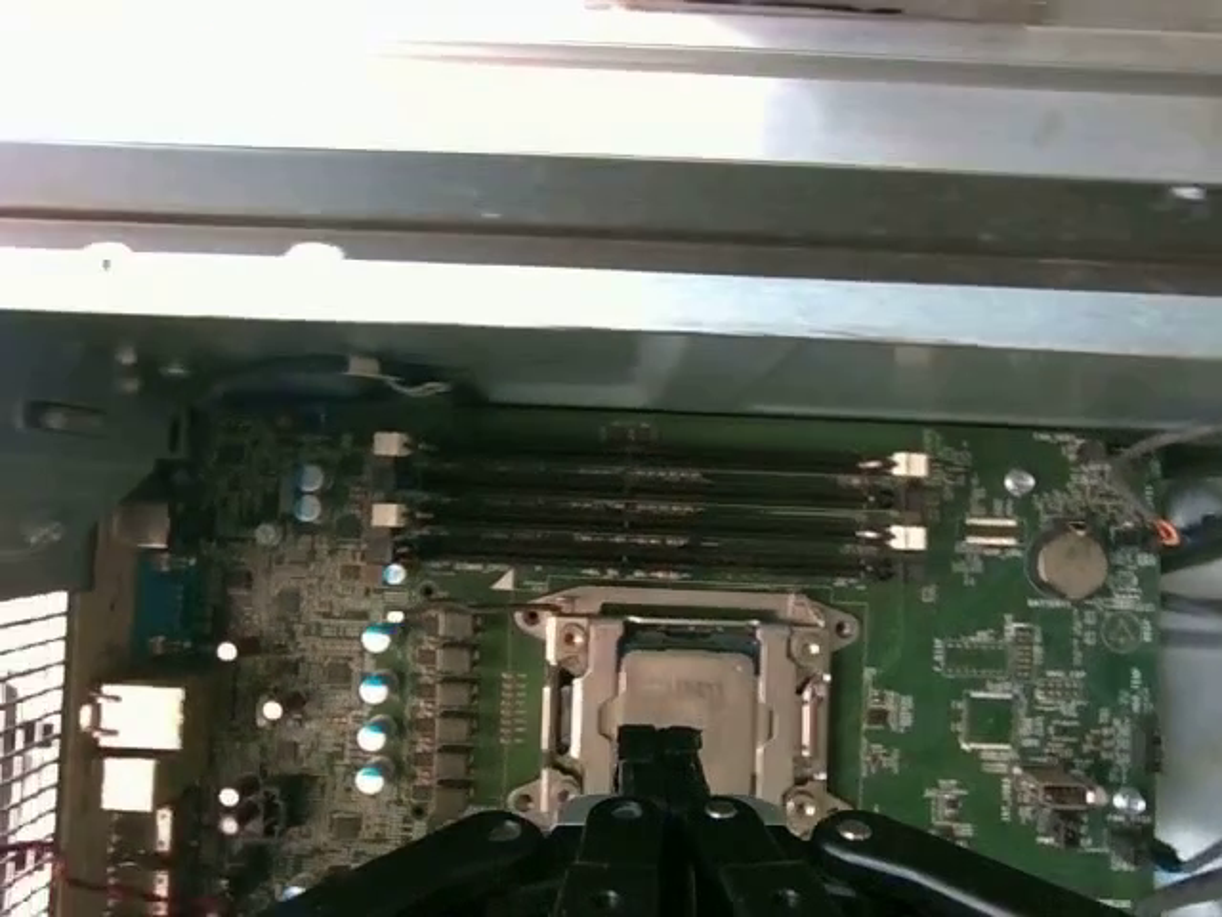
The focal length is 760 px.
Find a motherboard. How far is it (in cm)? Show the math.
Position in the image: (898, 619)
Opposite edges: (207, 656), (1156, 646)
Apparent size = √((1156 − 207)² + (656 − 646)²) = 949 px
True size ≈ 28.5 cm
Depth = focal length × true size ÷ apparent size = 760 × 28.5 ÷ 949 = 22.8 cm
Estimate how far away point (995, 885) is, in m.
0.094
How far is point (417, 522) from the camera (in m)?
0.223
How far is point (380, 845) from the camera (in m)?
0.227
